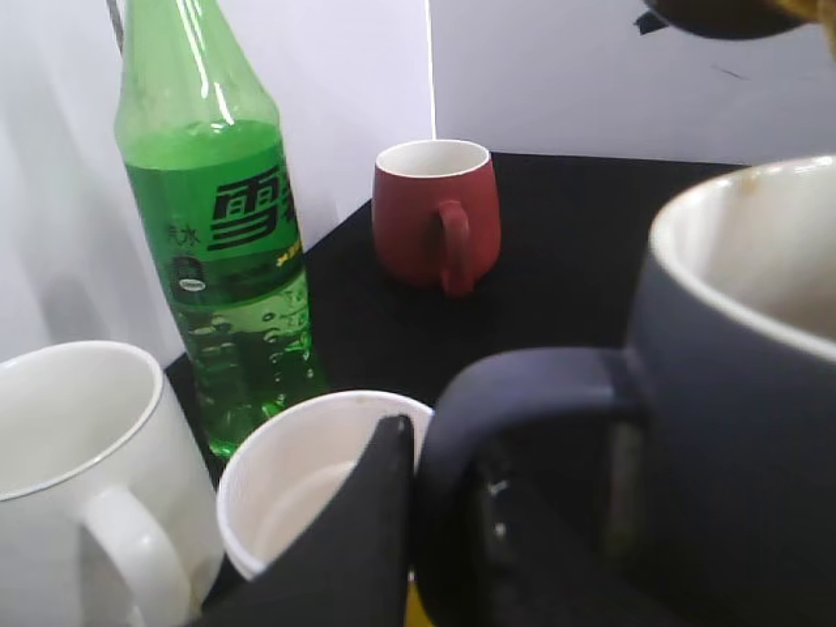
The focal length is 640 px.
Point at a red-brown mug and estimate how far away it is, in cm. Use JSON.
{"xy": [438, 216], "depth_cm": 41.0}
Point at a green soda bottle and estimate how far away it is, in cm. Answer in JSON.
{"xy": [224, 261], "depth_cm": 25.1}
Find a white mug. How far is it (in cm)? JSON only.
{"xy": [79, 485], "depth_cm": 19.3}
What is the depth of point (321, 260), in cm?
48.1
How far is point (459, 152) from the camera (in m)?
0.471
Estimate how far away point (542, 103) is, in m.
0.658
